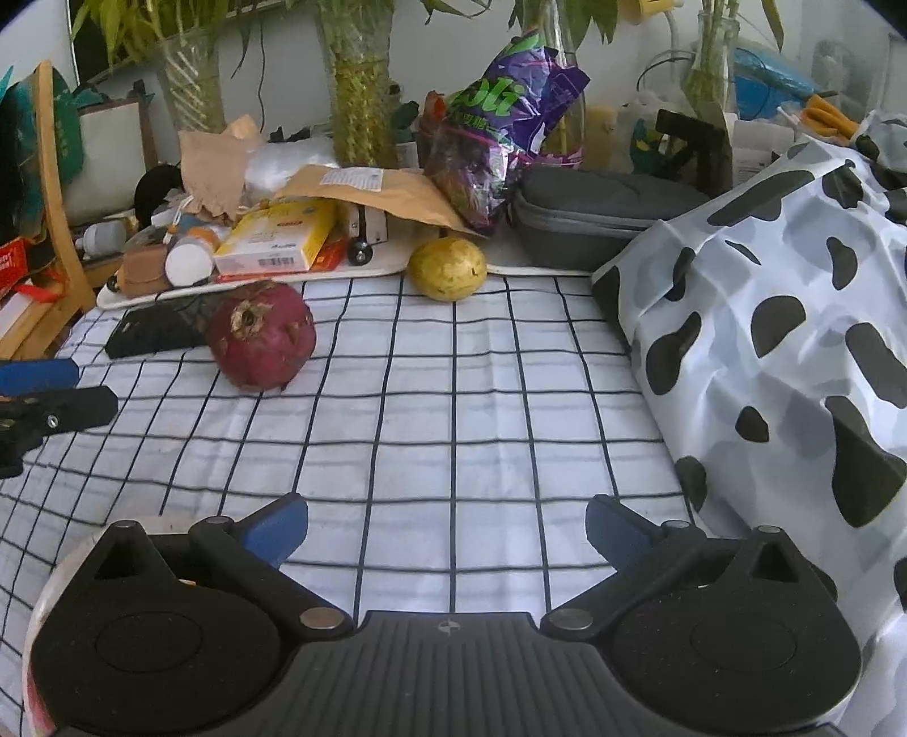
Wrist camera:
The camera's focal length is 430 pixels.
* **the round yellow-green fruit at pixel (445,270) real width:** 6 cm
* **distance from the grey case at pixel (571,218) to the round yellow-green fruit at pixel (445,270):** 11 cm
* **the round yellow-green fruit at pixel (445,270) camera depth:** 32 cm
